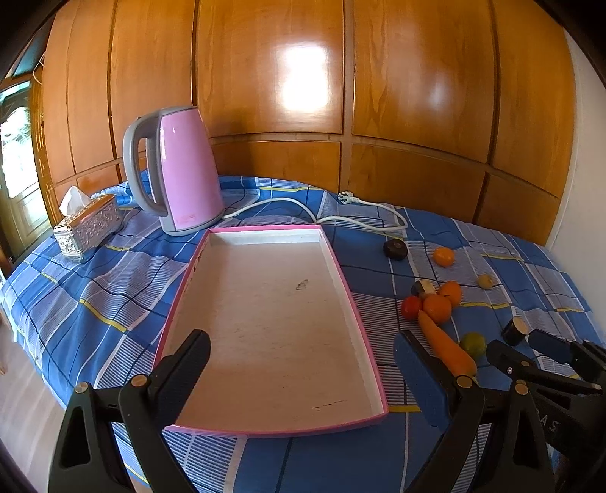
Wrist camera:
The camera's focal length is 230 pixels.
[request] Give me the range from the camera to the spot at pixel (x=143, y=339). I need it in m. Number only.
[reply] 0.207
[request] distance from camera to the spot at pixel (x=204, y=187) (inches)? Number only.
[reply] 15.1
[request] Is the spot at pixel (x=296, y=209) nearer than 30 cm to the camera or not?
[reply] No
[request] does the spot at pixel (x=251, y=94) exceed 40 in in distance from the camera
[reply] No
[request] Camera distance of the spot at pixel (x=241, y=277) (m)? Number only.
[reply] 0.300
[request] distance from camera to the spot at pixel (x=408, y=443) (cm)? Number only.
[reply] 13.3
